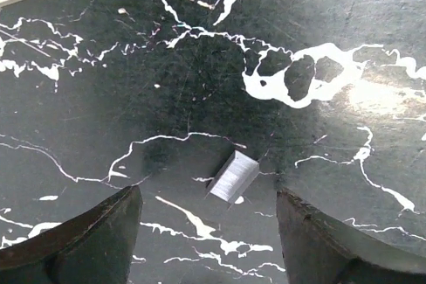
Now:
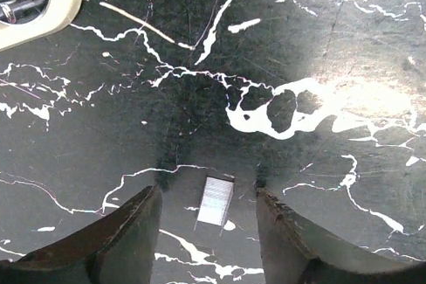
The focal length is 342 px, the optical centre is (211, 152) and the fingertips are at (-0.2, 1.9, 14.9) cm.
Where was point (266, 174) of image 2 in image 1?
[279, 145]
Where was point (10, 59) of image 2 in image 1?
[21, 13]
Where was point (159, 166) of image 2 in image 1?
[169, 133]
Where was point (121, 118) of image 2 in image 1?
[134, 80]
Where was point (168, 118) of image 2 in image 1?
[183, 82]
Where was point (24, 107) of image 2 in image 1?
[33, 66]
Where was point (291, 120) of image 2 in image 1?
[308, 87]
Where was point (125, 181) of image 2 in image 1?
[133, 148]
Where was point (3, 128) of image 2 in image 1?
[9, 88]
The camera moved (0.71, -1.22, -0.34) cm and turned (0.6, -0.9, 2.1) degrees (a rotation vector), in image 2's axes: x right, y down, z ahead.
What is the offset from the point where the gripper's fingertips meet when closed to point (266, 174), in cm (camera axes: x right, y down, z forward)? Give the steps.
Same point in image 1: (279, 145)
Lens distortion: small
Corrected for the turn = (279, 145) rotated by (-0.6, 0.9, -2.1) degrees = (284, 146)
Parallax in y = 146 - 174 = -28 px
Pixels from centre = 146 - 152 = -6 px
Depth = (focal length * move down - pixels from centre * move ahead) / parallax = (342 * (-1.22) - (-6) * (-0.34)) / (-28) = (-417.24 - 2.04) / (-28) = -419.28 / (-28) = 15.0 cm
Right of the camera = (x - centre x) * depth / focal length = (266 - 211) * 15.0 / 342 = 2.4 cm
Down from the camera = (y - centre y) * depth / focal length = (174 - 152) * 15.0 / 342 = 1.0 cm
From the fingertips = (right, down, depth) - fingertips = (2.4, 1.0, 15.0) - (-0.2, 1.9, 14.9) = (2.6, -0.9, 0.1) cm
Between the fingers? maybe
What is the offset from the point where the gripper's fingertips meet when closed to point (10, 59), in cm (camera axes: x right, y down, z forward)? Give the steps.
Same point in image 1: (21, 13)
Lens distortion: small
Corrected for the turn = (21, 13) rotated by (-0.6, 0.9, -2.1) degrees = (24, 25)
Parallax in y = 25 - 59 = -34 px
Pixels from centre = 25 - 152 = -127 px
Depth = (focal length * move down - pixels from centre * move ahead) / parallax = (342 * (-1.22) - (-127) * (-0.34)) / (-34) = (-417.24 - 43.18) / (-34) = -460.42 / (-34) = 13.5 cm
Right of the camera = (x - centre x) * depth / focal length = (10 - 211) * 13.5 / 342 = -7.9 cm
Down from the camera = (y - centre y) * depth / focal length = (59 - 152) * 13.5 / 342 = -3.7 cm
From the fingertips = (right, down, depth) - fingertips = (-7.9, -3.7, 13.5) - (-0.2, 1.9, 14.9) = (-7.7, -5.6, -1.4) cm
Between the fingers? no
